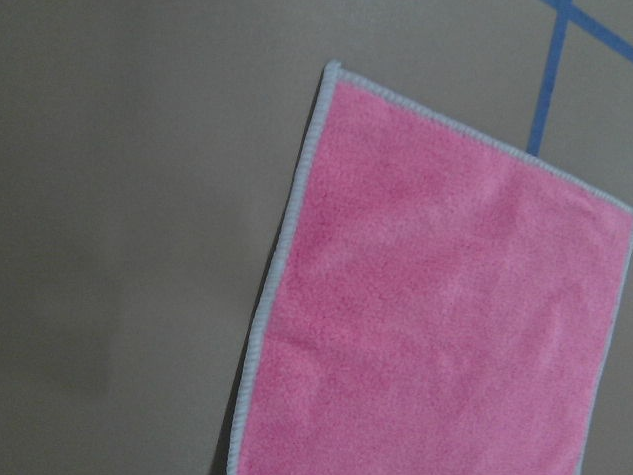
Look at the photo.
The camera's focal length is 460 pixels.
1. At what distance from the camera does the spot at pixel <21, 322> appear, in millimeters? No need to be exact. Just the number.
175
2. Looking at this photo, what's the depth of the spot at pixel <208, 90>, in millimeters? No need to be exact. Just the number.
197
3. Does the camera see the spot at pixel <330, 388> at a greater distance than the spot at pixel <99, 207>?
Yes
